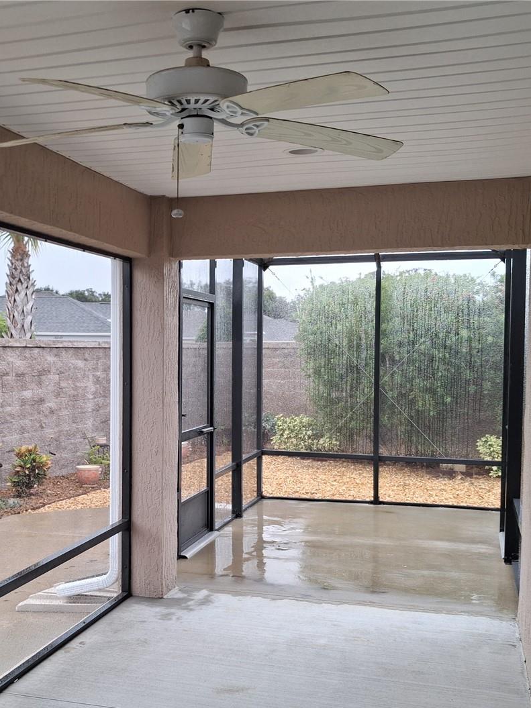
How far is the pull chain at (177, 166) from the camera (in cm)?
237.5
